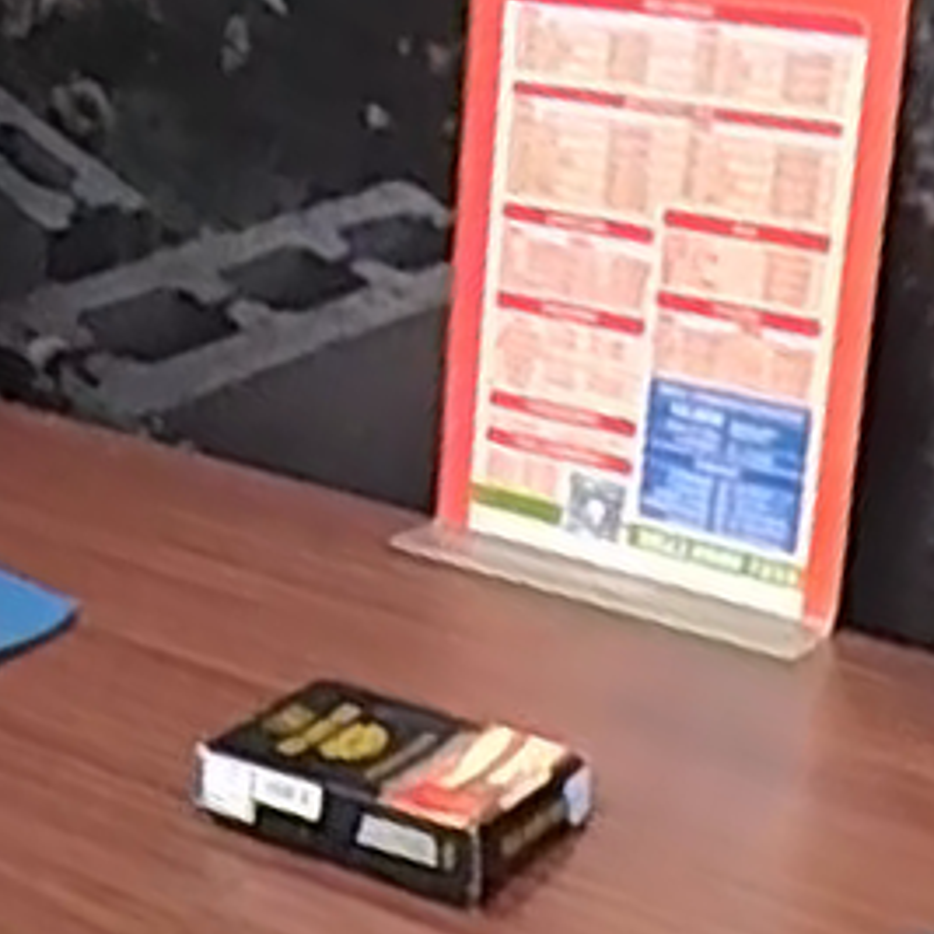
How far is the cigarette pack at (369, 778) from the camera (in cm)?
63.4
